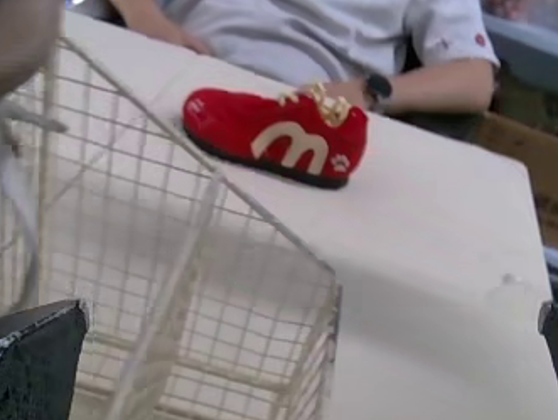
Query: Check whether point (467, 93) lies at a greater depth than point (521, 277). Yes or no?
Result: yes
Query: Which of point (171, 49) or point (321, 49) is the shorter distance from the camera?
Result: point (171, 49)
Query: Estimate the camera's range to point (246, 149).
Result: 58.1 cm
Query: Please report the distance between the lens and point (331, 188).
Result: 59.6 cm
Query: What's the distance to point (486, 59) from the camera position?
Result: 112.4 cm
